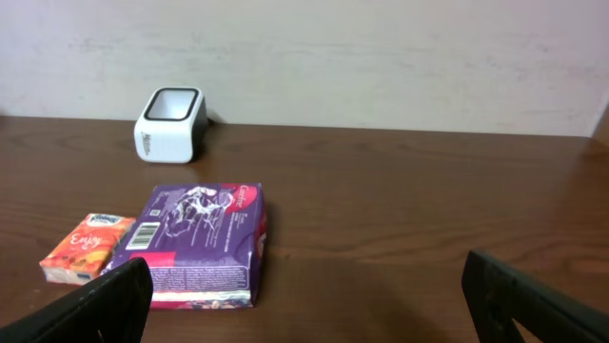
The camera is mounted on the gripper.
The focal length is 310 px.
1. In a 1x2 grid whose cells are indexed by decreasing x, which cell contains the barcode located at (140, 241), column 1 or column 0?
column 1
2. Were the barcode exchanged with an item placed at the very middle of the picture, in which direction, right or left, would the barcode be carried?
right
